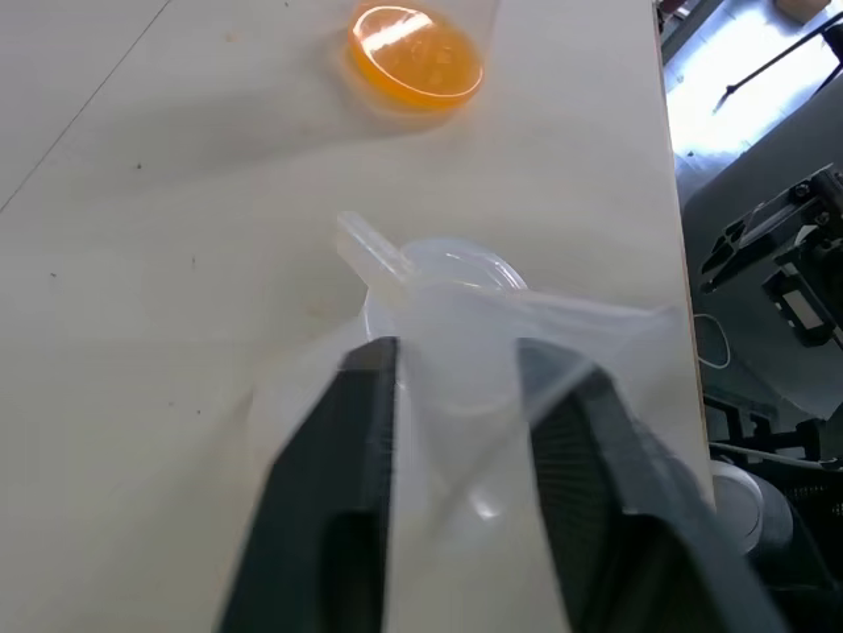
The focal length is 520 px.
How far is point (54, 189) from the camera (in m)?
0.214
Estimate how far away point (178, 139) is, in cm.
24.3
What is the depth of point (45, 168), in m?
0.216
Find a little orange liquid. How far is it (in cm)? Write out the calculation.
Pixel: (411, 53)
Endpoints: (350, 29), (479, 81)
Size in the image = sqrt((479 - 350)^2 + (81 - 29)^2) = 139 px
Physical size: about 8.6 cm
Distance = focal length * physical size / size in the image = 520 * 8.6 / 139 = 32.2 cm
